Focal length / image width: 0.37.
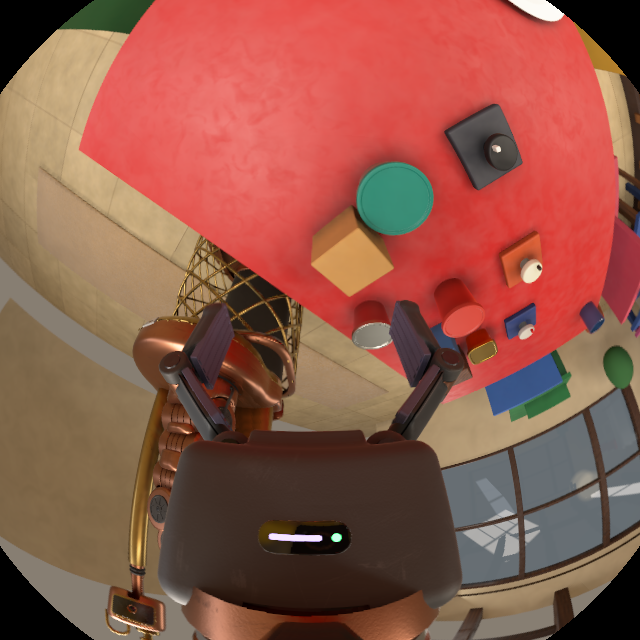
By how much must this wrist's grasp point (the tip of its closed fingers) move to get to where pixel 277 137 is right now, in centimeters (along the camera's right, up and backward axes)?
(-5.2, 24.6, -11.3)

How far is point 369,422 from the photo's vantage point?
3530 mm

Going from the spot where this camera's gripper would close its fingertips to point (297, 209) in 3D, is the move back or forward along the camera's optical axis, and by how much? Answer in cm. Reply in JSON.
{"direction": "forward", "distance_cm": 20.0}

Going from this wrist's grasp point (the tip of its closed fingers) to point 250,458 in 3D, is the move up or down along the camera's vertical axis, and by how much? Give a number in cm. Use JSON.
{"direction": "down", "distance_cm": 3.5}

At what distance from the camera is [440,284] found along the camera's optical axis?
43.7cm

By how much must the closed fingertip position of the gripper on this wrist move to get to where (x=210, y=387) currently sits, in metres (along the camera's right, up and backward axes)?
(-0.049, -0.035, 0.030)

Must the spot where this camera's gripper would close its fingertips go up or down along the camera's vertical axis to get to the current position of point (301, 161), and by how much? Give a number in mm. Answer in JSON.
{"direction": "up", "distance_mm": 220}

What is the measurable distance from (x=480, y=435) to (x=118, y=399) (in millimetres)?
5174

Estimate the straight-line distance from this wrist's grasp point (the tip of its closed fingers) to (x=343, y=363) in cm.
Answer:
200.7

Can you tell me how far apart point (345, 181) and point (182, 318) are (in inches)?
15.75

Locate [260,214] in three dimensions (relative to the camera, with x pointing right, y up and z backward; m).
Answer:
(-0.094, 0.167, -0.341)

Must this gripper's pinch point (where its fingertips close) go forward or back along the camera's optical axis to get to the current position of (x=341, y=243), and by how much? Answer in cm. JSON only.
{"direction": "forward", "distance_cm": 15.3}

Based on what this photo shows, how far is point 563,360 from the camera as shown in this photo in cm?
184.0

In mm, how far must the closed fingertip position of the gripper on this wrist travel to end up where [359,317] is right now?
335

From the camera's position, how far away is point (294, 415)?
3.238 metres

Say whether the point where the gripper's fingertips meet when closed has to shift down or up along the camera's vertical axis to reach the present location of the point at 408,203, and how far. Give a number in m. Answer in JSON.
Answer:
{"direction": "up", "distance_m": 0.150}

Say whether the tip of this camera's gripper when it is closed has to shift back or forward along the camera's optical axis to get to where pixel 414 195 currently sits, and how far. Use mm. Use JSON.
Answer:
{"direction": "forward", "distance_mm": 121}

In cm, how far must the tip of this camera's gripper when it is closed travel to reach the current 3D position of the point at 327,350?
181.8

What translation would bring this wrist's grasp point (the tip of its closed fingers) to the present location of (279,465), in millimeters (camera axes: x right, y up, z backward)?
(-4, -35, 89)

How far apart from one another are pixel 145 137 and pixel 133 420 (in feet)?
12.930
